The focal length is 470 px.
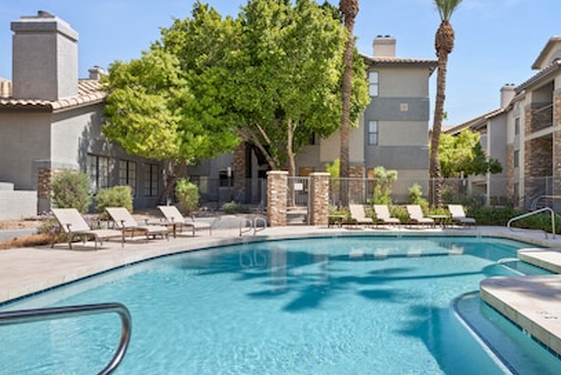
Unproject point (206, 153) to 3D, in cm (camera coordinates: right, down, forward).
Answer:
(-359, -165, 2414)

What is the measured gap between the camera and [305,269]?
36.8ft

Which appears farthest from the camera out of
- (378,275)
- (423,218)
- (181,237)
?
(423,218)

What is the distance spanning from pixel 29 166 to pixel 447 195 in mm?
18782

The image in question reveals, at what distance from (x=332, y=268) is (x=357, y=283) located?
1.92 m

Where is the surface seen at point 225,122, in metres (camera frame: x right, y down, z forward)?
(-2.71, -3.32, 24.78)

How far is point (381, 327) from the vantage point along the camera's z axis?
6464 millimetres

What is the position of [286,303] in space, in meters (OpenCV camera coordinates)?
(0.11, 1.97, 7.93)

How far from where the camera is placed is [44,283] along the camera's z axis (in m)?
8.45

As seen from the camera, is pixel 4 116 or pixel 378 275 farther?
pixel 4 116

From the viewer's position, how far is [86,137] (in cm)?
2118

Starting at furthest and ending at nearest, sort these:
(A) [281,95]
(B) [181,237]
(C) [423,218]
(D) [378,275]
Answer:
(A) [281,95], (C) [423,218], (B) [181,237], (D) [378,275]

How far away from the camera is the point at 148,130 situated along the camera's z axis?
69.9ft

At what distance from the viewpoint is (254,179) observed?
31377 millimetres

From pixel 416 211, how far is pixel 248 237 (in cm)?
786

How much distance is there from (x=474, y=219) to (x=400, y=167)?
10.8 meters

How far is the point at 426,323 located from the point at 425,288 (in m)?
2.29

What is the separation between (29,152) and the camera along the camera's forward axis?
19.3 m

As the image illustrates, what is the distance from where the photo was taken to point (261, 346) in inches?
230

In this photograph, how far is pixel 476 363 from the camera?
16.2 feet

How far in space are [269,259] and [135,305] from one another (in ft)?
16.8

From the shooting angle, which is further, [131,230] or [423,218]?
[423,218]

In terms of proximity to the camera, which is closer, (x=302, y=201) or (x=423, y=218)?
(x=423, y=218)
